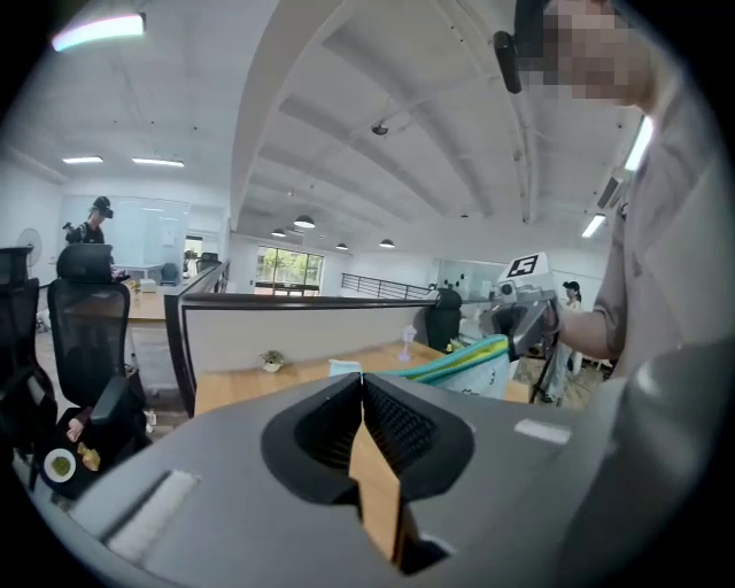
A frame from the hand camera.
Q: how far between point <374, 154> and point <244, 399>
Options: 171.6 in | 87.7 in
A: 171.6 in
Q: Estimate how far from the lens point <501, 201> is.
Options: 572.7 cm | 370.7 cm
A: 370.7 cm
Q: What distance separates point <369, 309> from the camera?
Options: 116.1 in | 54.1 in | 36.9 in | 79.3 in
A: 36.9 in
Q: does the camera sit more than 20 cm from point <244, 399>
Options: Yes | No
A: Yes
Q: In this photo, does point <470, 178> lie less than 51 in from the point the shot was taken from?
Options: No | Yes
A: No
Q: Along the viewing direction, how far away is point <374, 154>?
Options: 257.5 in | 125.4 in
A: 125.4 in
